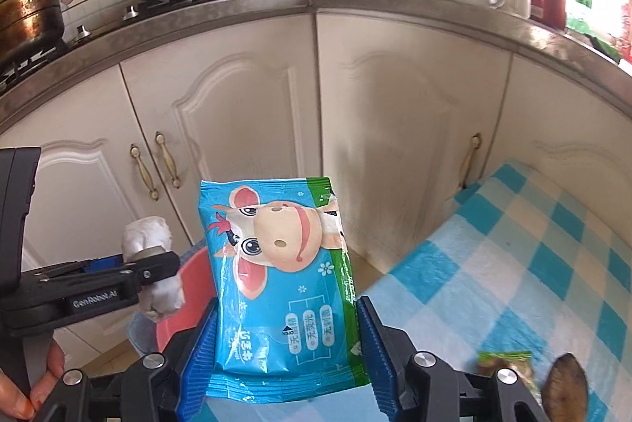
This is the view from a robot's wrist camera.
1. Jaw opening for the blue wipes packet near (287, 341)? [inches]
2 in
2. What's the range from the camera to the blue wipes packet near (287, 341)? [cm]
11 cm
